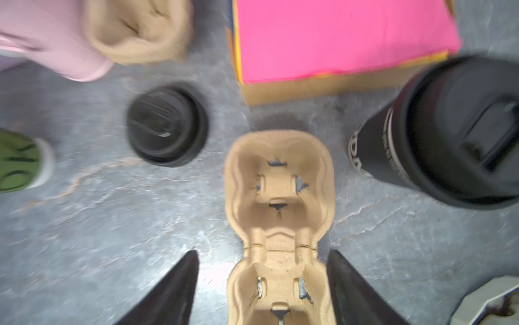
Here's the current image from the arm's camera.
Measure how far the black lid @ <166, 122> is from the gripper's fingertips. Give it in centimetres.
roughly 17.0cm
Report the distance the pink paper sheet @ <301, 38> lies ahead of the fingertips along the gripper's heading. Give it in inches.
roughly 5.8in
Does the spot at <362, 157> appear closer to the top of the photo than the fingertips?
yes
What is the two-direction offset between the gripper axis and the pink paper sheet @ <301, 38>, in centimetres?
3.9cm right; 10.6cm up
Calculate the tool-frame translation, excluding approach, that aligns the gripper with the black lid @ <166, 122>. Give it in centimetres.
10.4cm left; 3.2cm up
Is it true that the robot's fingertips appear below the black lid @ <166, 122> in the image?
yes
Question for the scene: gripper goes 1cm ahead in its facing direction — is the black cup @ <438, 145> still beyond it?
yes
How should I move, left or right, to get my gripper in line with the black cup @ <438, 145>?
right
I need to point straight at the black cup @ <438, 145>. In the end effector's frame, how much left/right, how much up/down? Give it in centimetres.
9.7cm right; 4.9cm up
